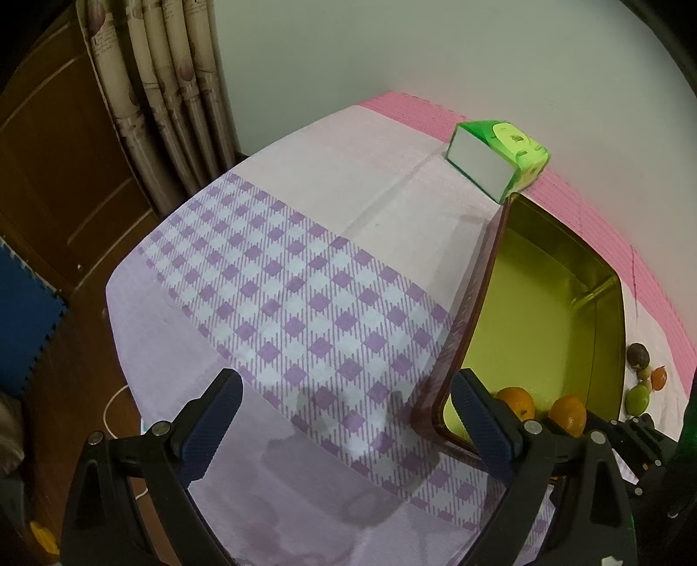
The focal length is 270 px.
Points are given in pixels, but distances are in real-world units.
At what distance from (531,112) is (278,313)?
502 mm

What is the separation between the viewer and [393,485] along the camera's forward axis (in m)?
0.147

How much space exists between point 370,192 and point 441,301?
0.134m

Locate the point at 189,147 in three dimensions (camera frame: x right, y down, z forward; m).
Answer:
(-0.574, -0.544, 0.748)

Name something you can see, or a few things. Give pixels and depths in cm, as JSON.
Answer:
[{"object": "checked tablecloth", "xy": [279, 278], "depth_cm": 21.1}]

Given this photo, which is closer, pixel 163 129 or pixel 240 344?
pixel 240 344

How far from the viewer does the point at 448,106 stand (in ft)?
1.283

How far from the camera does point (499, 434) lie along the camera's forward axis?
0.065 metres

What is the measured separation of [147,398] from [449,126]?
1.724 ft

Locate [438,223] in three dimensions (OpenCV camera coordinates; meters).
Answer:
(0.090, -0.072, 0.248)

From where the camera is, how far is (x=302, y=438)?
159mm

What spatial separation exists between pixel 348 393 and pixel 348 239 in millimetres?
129

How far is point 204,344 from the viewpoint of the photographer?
0.183 metres

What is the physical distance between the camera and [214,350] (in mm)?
181

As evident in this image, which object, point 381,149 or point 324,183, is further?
point 381,149

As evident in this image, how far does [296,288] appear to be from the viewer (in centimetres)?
20.8

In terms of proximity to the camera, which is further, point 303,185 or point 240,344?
point 303,185

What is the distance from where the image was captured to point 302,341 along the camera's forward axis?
0.189m
